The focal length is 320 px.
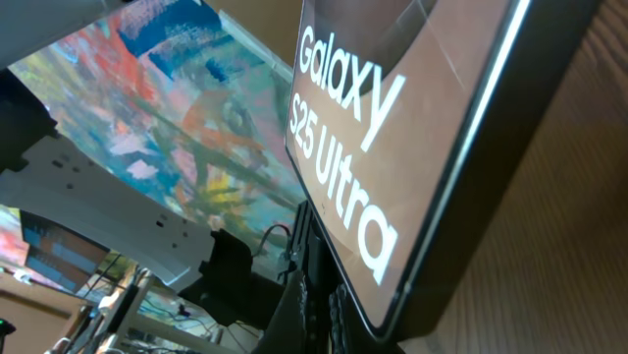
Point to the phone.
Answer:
(392, 147)

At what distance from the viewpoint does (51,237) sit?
151.4 cm

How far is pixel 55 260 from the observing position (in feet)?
5.919

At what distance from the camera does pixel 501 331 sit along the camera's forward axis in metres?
0.242

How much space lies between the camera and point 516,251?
10.48 inches

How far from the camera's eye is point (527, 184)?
292 millimetres

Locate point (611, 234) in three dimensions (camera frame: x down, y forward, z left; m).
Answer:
(0.042, 0.223, -0.213)

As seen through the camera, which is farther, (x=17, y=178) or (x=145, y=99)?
(x=145, y=99)

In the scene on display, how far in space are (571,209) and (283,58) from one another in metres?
0.696

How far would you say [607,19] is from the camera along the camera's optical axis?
1.054 ft

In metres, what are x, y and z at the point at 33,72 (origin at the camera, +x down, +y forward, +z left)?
(-0.323, 0.988, 0.869)

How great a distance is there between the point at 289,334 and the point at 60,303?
4345 millimetres

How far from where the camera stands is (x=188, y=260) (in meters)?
0.348

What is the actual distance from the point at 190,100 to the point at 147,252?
725 millimetres

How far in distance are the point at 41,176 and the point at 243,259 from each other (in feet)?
0.718

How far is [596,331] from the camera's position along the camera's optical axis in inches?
7.96

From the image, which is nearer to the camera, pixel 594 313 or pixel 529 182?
pixel 594 313

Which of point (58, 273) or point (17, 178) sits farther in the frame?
point (58, 273)
